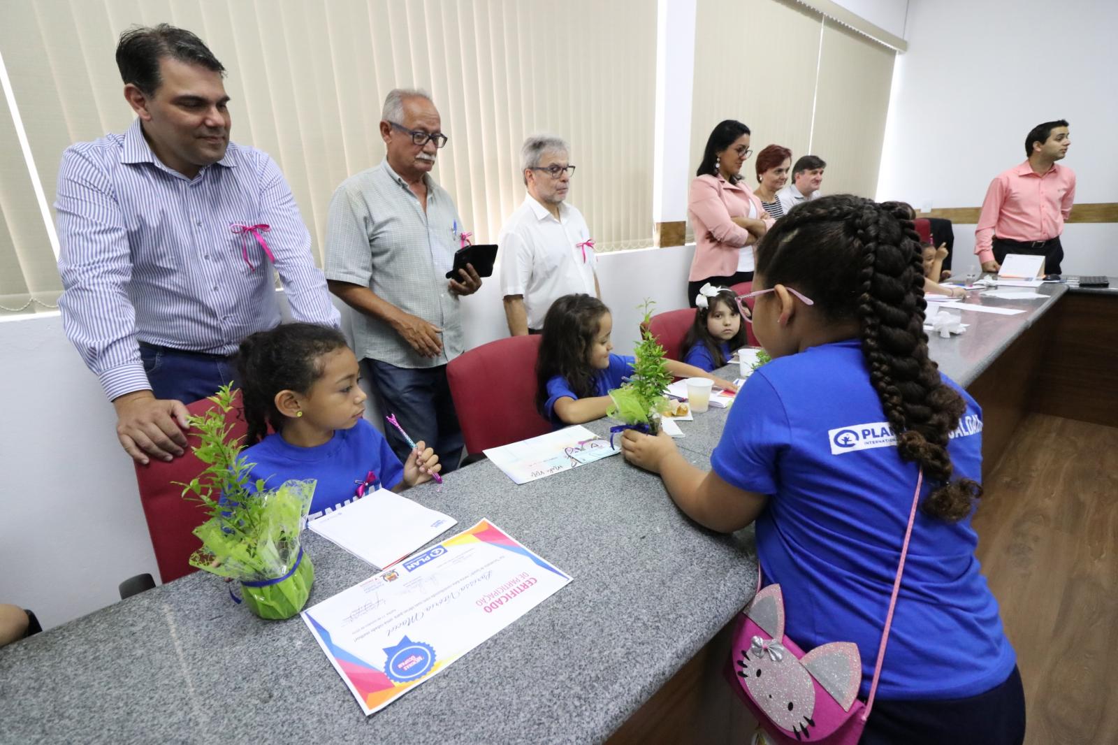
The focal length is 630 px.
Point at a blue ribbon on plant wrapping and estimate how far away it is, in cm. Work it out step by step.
Pixel: (267, 581)
Edge pixels: (229, 596), (302, 560)
Span in the image = √((302 − 229)² + (596 − 560)²) = 81 px
True span ≈ 9.0 cm
Distance from the camera = focal length × true span / span in the image = 630 × 9.0 / 81 = 70.0 cm
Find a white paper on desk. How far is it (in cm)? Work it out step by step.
Pixel: (428, 613)
Edge pixels: (330, 660), (540, 557)
Span in the image = √((540 − 330)² + (660 − 557)²) = 234 px
True span ≈ 26.9 cm
Distance from the camera = focal length × true span / span in the image = 630 × 26.9 / 234 = 72.4 cm
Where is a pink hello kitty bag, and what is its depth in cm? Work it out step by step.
Pixel: (802, 676)
Edge pixels: (766, 732), (922, 472)
Span in the image = √((922 − 766)² + (732 − 472)²) = 303 px
True span ≈ 34.7 cm
Distance from the camera = focal length × true span / span in the image = 630 × 34.7 / 303 = 72.1 cm
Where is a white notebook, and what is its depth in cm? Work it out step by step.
Pixel: (383, 527)
Edge pixels: (311, 529), (458, 523)
Span in the image = √((458 − 311)² + (529 − 523)²) = 147 px
True span ≈ 20.8 cm
Distance from the camera = focal length × true span / span in the image = 630 × 20.8 / 147 = 89.1 cm
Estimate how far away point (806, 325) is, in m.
0.799
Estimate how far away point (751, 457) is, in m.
0.748
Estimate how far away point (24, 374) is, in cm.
131.8
